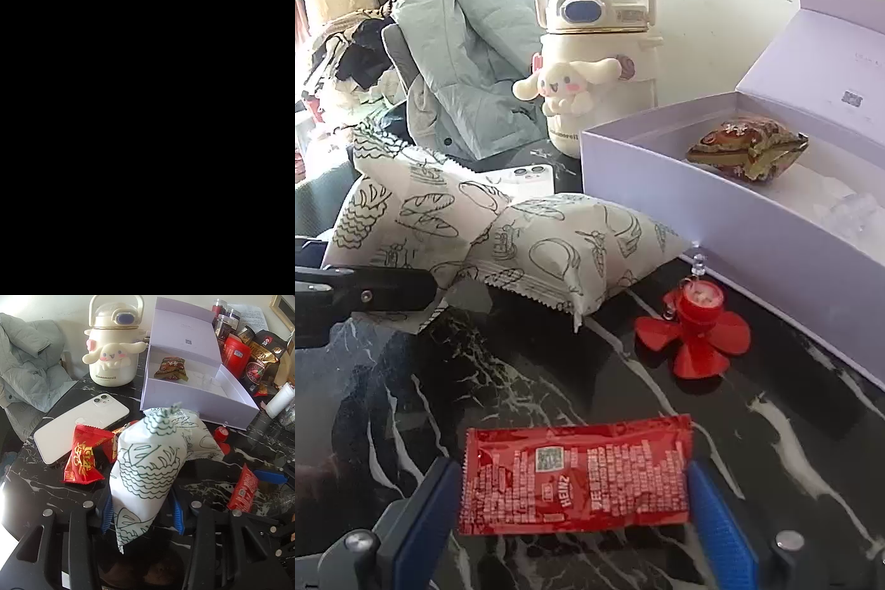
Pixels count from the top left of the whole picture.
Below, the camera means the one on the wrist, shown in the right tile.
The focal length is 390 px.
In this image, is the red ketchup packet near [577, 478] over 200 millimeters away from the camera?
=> No.
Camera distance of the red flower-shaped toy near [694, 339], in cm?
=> 17.4 centimeters.
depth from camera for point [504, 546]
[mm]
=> 116 millimeters.
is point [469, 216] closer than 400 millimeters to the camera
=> Yes.
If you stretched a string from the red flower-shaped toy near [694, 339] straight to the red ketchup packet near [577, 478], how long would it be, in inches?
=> 3.5 inches.
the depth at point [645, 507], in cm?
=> 10.4 centimeters.
